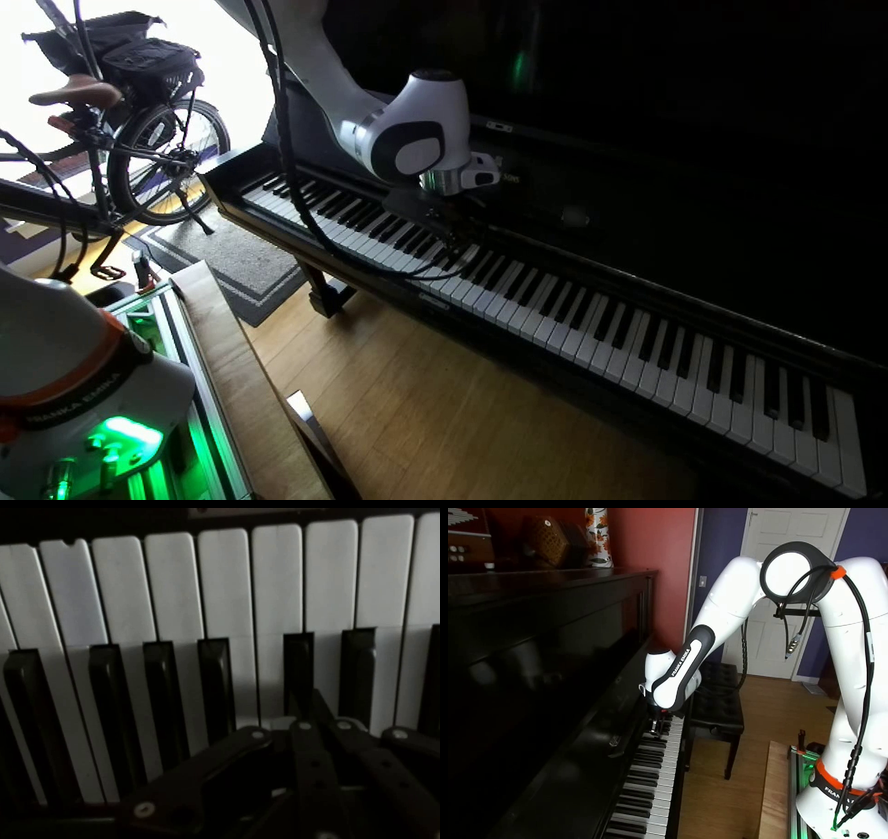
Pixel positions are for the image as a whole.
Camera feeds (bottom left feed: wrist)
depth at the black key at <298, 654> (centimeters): 16
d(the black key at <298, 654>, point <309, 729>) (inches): 2
